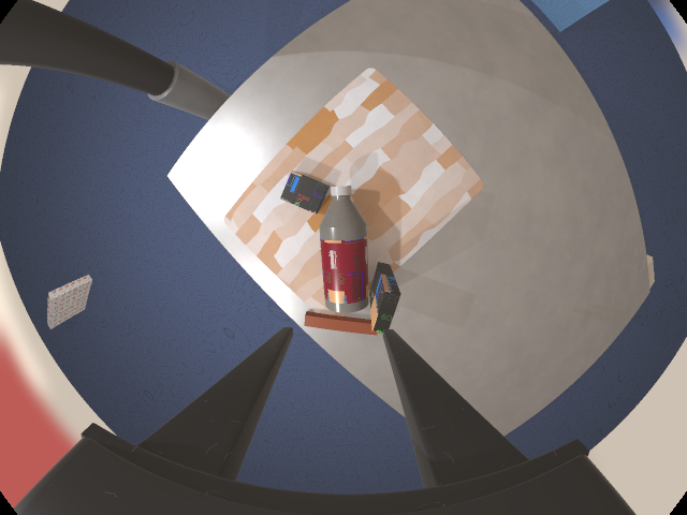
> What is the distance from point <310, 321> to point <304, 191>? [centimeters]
about 22.2 cm
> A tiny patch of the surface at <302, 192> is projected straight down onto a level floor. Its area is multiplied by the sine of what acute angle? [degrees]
about 90 degrees
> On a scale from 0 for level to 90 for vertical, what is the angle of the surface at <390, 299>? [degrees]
about 0 degrees
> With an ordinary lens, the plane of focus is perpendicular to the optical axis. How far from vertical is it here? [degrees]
about 75 degrees
